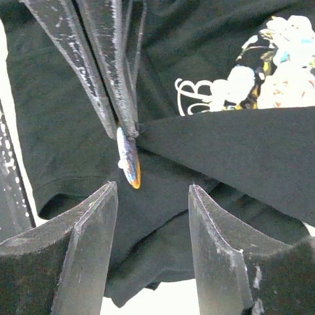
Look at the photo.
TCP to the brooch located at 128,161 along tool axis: 0.5 inches.
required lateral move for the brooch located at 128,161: Left.
